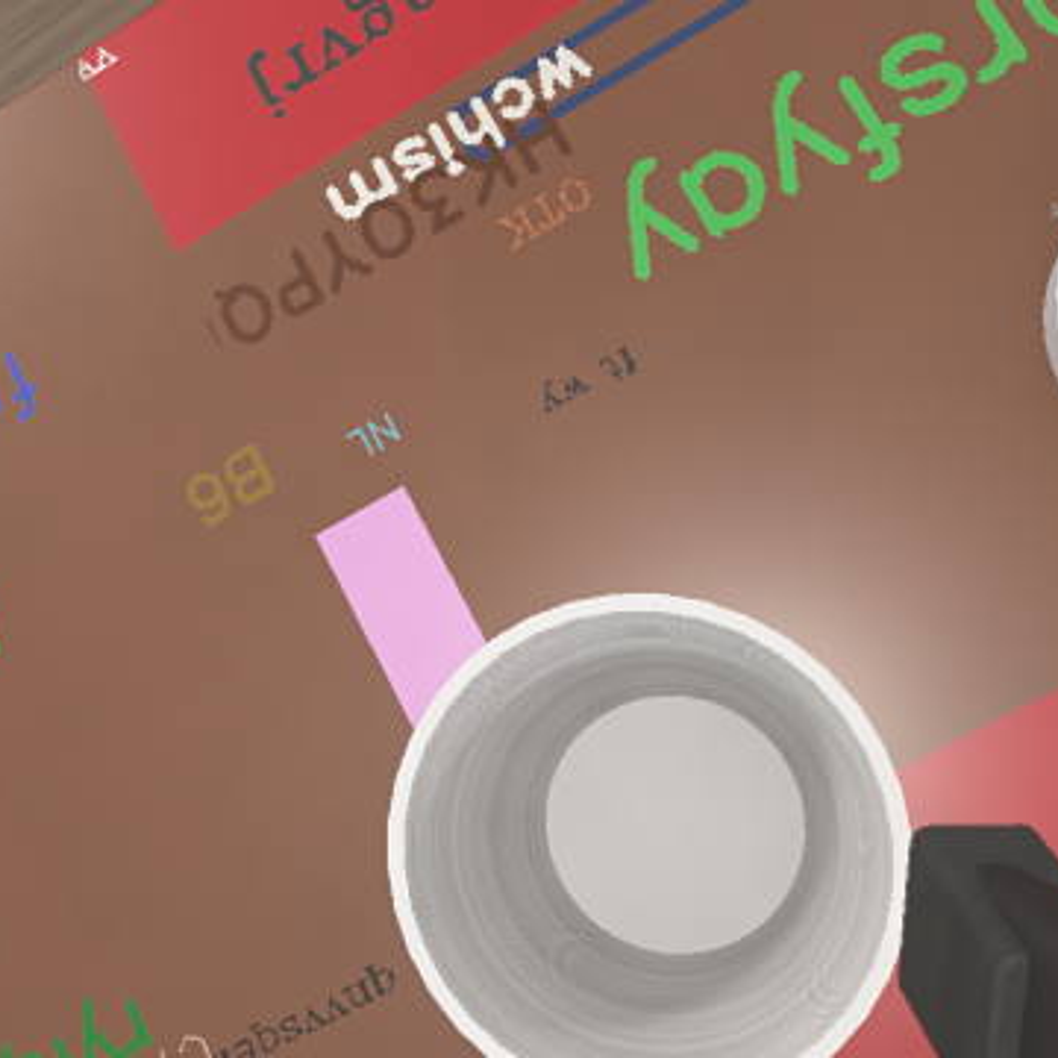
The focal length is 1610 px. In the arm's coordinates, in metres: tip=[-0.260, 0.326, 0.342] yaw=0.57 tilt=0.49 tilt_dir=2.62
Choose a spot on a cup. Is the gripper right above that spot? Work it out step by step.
Cup: pixel (648, 841)
Going straight down, the gripper lands at: (644, 794)
Offset right in the picture ≈ 0.000 m
Offset up in the picture ≈ -0.011 m
Picture right, in the arm's axes = (cos(yaw), sin(yaw)) = (cos(0.57), sin(0.57)) = (0.842, 0.540)
Picture up, in the arm's axes = (-sin(yaw), cos(yaw)) = (-0.540, 0.842)
Move = offset right × picture right + offset up × picture up = 0.000 × (0.842, 0.540) + (-0.011) × (-0.540, 0.842) = (0.006, -0.009) m
Goal = tip + move = (-0.260, 0.326) + (0.006, -0.009) = (-0.254, 0.317) m
Distance to move = √(0.006² + (-0.009)²) = 0.011 m
Lined up (within 0.02 m)? 0.011 < 0.02, so yes
